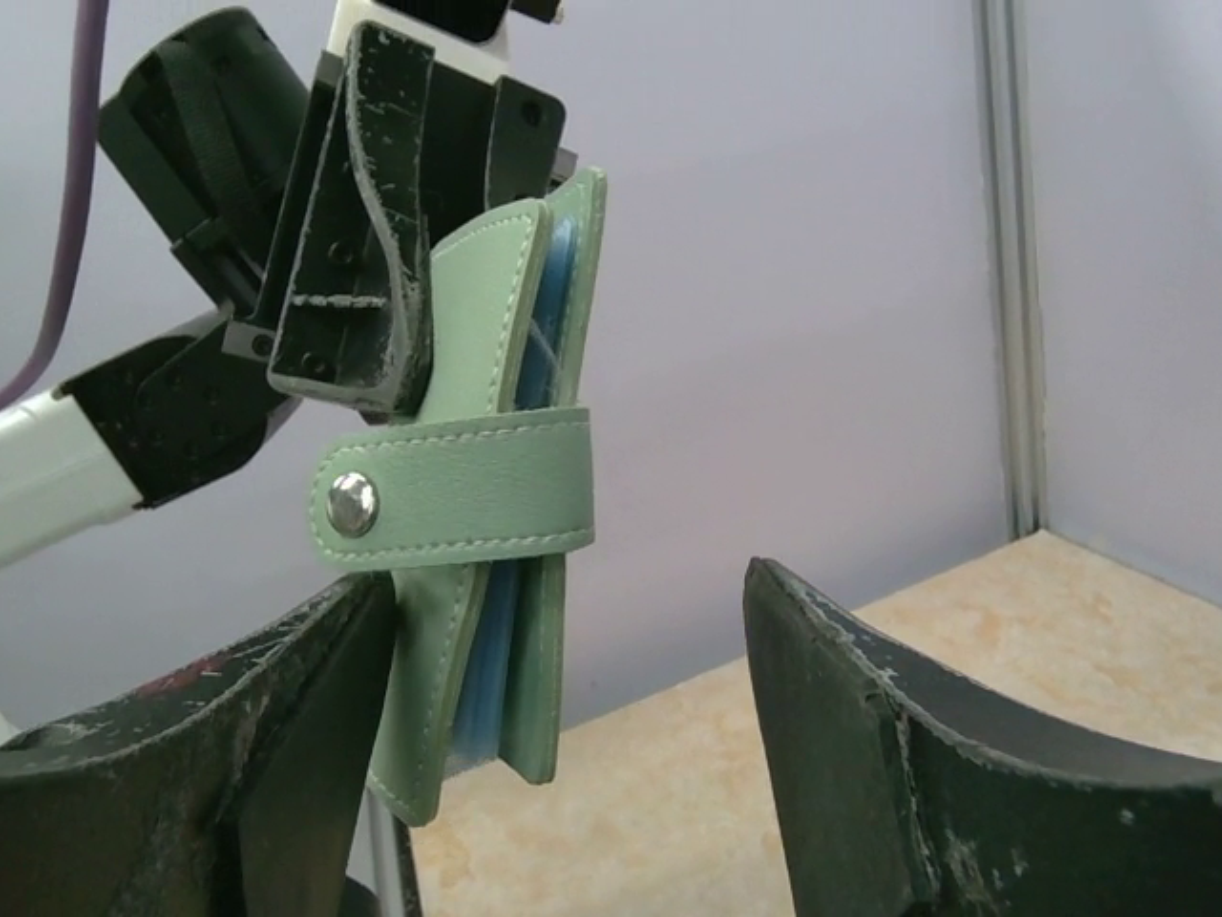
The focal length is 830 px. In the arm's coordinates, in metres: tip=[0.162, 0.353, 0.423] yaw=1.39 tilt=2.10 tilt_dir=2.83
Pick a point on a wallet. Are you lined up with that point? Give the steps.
Wallet: at (476, 469)
Spot straight below the gripper: (570, 578)
Gap right in the image: about -0.009 m
Gap up in the image: about -0.012 m, after correcting for the viewing angle (in raw pixels, the point is above the landing spot)
Image right, in the arm's axes = (cos(yaw), sin(yaw)) = (cos(1.39), sin(1.39)) = (0.180, 0.984)
Image up, in the arm's axes = (-sin(yaw), cos(yaw)) = (-0.984, 0.180)
Move = gap right * image right + gap up * image up = -0.009 * (0.180, 0.984) + (-0.012) * (-0.984, 0.180) = (0.010, -0.011) m
New position = tip + move = (0.162, 0.353) + (0.010, -0.011) = (0.172, 0.342) m
Distance to move = sqrt(0.010^2 + (-0.011)^2) = 0.015 m
Lined up (within 0.02 m)? 0.015 < 0.02, so yes
